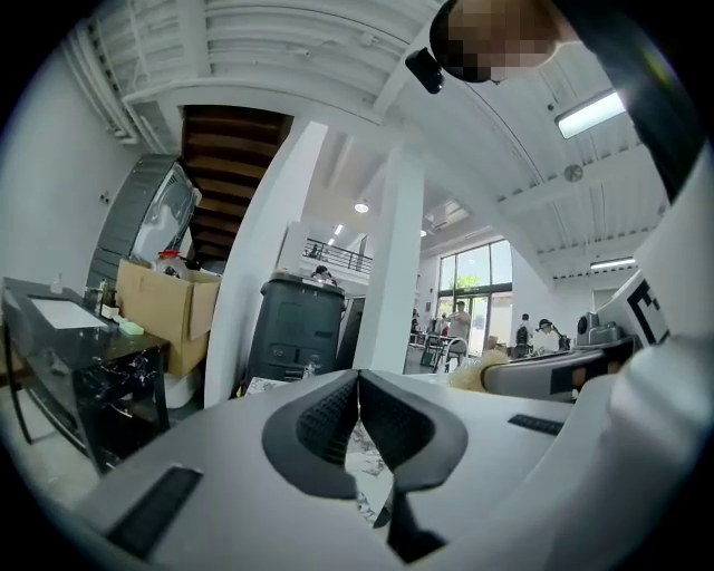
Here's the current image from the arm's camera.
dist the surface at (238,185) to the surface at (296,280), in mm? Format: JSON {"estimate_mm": 1771}
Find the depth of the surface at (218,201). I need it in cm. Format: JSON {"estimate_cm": 173}
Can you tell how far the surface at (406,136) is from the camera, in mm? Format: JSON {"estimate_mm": 1138}
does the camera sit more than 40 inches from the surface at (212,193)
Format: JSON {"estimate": true}
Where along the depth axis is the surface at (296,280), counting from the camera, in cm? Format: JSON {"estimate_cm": 96}
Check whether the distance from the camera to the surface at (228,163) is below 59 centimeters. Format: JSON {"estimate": false}
